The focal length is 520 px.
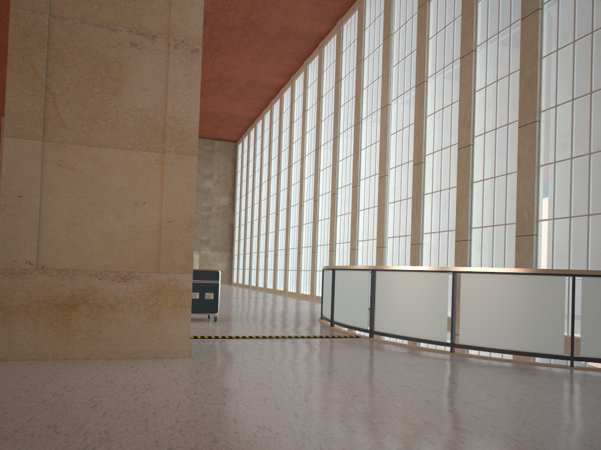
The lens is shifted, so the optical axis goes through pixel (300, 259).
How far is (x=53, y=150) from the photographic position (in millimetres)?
8431

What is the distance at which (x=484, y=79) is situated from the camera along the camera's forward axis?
1864 centimetres

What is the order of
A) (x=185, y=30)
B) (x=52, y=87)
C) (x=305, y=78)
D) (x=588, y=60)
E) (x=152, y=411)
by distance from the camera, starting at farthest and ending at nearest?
(x=305, y=78), (x=588, y=60), (x=185, y=30), (x=52, y=87), (x=152, y=411)

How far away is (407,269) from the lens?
1152 cm

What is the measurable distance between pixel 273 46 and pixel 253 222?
20699 millimetres

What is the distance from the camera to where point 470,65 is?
19.2m

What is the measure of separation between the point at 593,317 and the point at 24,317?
9644 mm

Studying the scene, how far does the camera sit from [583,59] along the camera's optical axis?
571 inches

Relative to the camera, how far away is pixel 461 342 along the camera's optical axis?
10.5 m

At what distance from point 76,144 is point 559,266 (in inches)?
515

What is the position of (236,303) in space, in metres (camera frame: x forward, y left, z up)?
(24.42, 2.99, -2.08)

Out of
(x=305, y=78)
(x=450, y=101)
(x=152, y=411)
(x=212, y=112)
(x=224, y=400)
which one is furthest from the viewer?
(x=212, y=112)

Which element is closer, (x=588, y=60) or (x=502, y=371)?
(x=502, y=371)

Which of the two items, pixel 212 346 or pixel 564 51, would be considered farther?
pixel 564 51

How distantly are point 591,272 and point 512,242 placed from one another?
7.89m

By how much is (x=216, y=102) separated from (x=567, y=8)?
38.0 m

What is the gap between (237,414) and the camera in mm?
5552

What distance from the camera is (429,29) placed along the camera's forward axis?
22.3m

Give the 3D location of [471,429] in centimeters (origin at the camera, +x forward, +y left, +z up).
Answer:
(530, -175, -174)

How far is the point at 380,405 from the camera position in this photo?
20.2 ft

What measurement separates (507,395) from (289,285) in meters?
33.8

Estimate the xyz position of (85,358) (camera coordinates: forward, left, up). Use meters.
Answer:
(8.47, 3.50, -1.62)
